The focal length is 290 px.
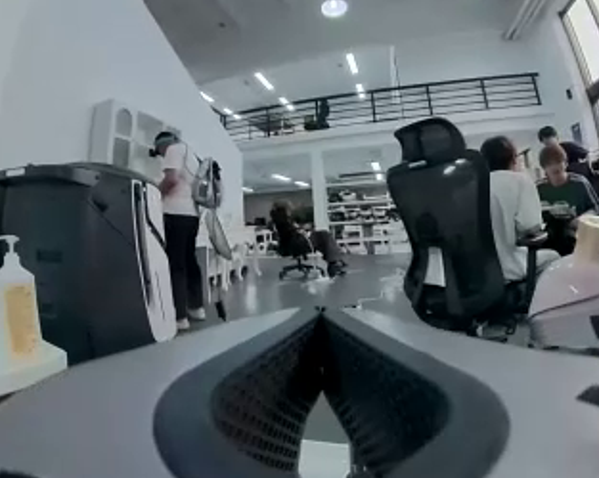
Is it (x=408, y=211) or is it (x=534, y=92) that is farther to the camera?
(x=534, y=92)

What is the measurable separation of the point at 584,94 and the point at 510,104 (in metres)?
1.741

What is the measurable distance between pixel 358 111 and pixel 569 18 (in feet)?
16.426

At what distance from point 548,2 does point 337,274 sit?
666.3 centimetres

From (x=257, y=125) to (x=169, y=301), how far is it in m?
5.968

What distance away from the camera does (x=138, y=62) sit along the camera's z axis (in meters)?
2.483

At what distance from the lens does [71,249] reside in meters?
0.933

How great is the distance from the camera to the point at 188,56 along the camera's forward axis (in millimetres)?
6401

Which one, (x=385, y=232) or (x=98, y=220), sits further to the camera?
(x=385, y=232)

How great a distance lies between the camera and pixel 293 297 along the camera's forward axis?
3.165 meters

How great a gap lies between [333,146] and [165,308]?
5.234 m

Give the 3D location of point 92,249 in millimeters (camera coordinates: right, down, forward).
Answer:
(-766, 70, 981)

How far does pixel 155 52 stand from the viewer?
270.6cm

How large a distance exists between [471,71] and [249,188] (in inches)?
246.48

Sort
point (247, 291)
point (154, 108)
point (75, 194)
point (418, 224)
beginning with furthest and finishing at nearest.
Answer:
point (247, 291) > point (154, 108) > point (418, 224) > point (75, 194)

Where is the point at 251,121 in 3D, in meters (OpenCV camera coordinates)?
(-1.224, -2.865, 6.680)

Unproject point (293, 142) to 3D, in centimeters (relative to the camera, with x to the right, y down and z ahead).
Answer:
(-14.5, -212.2, 612.8)

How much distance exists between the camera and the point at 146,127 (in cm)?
248.2

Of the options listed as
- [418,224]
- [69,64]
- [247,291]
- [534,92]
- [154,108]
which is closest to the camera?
[418,224]

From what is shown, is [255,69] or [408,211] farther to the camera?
[255,69]

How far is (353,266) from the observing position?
4836 millimetres

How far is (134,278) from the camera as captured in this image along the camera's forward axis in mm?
1182

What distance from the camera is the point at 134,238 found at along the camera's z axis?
1183 millimetres
